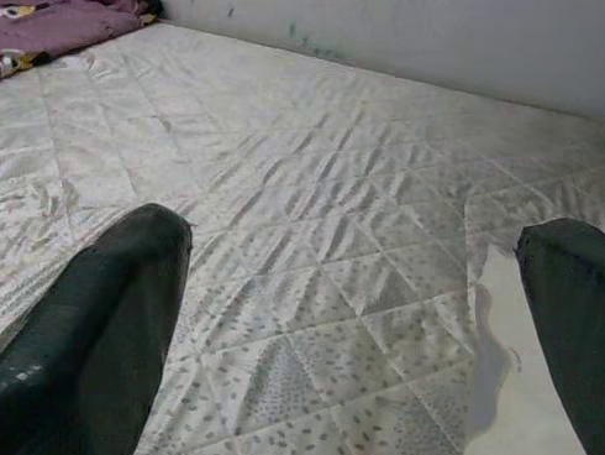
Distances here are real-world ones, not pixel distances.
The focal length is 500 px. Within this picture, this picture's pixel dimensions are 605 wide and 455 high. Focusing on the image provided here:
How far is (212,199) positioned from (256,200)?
6.6cm

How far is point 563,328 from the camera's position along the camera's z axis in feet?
0.283

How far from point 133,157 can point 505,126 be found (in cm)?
79.1

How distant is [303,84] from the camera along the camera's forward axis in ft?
3.911

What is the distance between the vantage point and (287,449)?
0.475 m

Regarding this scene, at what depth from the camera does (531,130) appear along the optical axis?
1109mm

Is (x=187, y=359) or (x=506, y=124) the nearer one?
(x=187, y=359)

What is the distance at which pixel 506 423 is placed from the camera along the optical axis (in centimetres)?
40.8

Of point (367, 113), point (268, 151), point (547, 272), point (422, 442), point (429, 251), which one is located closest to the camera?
point (547, 272)

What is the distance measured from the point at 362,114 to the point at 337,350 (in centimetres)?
65.1

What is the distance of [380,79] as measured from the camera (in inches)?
49.95

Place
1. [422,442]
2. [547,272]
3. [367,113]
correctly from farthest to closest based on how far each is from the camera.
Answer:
[367,113], [422,442], [547,272]

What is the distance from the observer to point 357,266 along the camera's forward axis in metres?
0.690

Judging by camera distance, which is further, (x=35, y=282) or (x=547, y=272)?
(x=35, y=282)

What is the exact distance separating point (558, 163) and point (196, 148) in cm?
70.9

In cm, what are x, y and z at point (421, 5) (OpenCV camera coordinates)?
(29.5, -54.9, 121.8)

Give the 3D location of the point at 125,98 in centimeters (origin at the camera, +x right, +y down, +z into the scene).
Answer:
(-36.3, -26.5, 103.0)

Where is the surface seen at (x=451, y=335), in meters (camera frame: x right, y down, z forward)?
(0.181, 0.131, 0.613)

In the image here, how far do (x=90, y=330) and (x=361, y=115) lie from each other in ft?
3.488

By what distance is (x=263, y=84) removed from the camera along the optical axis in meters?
1.166

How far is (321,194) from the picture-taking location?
821mm

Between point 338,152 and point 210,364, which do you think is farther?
point 338,152
